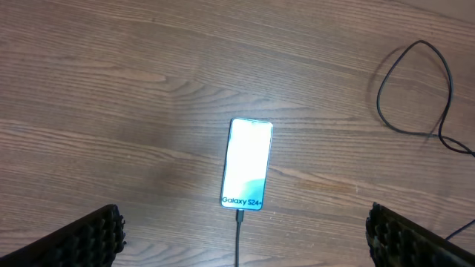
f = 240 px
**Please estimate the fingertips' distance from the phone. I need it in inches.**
around 13.0 in

